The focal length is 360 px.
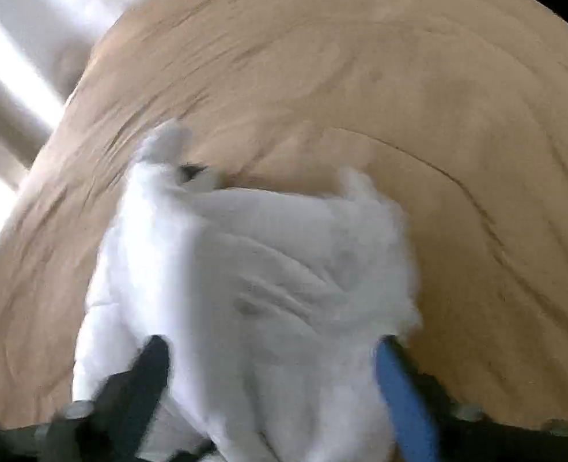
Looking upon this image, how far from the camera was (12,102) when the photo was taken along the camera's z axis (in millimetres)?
1442

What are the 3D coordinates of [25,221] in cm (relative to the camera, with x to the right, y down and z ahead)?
(-53.9, -2.5, 59.2)

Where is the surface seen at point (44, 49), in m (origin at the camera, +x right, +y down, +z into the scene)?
(-1.273, -1.007, 1.389)

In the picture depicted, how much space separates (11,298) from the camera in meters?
0.470

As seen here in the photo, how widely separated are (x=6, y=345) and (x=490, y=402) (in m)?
0.634

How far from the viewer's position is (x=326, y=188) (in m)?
0.366

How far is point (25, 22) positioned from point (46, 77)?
14.42 inches

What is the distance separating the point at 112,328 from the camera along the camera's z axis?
235mm

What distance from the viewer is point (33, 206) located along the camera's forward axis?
0.609 meters

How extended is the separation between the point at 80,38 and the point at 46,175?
1366 millimetres

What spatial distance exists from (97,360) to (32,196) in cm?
61.0

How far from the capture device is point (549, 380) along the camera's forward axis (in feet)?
0.638

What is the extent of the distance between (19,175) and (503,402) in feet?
7.182

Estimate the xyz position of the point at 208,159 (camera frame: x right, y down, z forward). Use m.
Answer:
(-0.101, -0.096, 0.458)

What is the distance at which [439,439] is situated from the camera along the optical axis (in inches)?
2.67

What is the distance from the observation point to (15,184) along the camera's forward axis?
1.558m

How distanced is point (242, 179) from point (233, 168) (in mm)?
28

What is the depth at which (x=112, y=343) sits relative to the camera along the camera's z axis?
23.1 centimetres
